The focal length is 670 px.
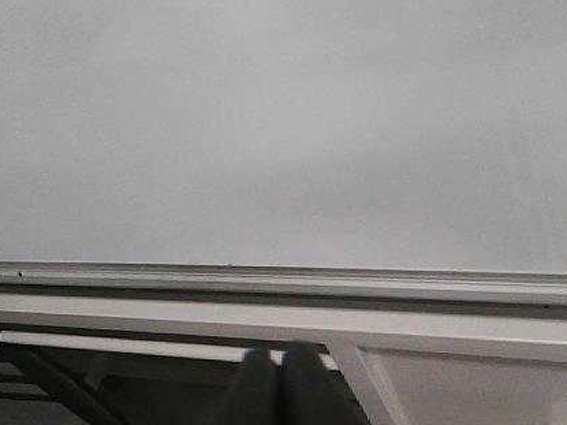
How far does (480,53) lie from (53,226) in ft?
0.831

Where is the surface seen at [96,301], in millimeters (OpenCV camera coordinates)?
(-125, 59, 448)

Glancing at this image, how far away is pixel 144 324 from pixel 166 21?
0.250 meters

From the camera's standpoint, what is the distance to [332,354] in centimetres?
40.3

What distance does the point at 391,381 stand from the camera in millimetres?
432

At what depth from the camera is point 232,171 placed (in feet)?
0.956

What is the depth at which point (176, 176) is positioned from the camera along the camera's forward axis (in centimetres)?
30.5

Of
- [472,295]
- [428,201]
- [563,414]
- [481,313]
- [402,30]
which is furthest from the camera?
[563,414]

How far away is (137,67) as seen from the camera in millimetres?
257

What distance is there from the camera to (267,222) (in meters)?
0.315

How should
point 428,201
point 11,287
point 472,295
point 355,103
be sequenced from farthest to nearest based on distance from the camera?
point 11,287
point 472,295
point 428,201
point 355,103

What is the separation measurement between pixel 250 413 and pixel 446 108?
170 mm

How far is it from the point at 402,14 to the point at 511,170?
0.077m

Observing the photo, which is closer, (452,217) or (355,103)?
(355,103)

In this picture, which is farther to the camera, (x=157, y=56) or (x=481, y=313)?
(x=481, y=313)

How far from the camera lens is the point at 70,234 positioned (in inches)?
14.78

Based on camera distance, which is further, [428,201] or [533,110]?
[428,201]

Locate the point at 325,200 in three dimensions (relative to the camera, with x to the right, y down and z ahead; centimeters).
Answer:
(1.8, -0.5, 29.1)

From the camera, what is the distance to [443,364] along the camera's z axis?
39.3 centimetres

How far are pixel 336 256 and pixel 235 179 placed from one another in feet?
0.211

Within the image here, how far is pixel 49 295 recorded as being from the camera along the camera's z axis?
0.466m

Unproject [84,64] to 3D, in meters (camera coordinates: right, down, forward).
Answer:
(-0.078, -0.058, 0.264)

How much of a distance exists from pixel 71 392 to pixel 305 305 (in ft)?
1.131
